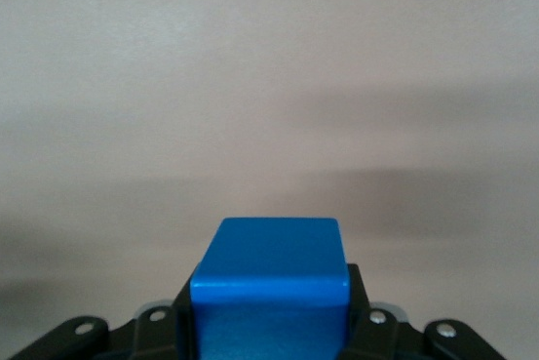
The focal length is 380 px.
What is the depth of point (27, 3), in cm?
28.2
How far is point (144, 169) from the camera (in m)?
0.31
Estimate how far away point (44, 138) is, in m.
0.31
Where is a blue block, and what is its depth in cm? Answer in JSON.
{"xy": [269, 282], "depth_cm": 12.5}
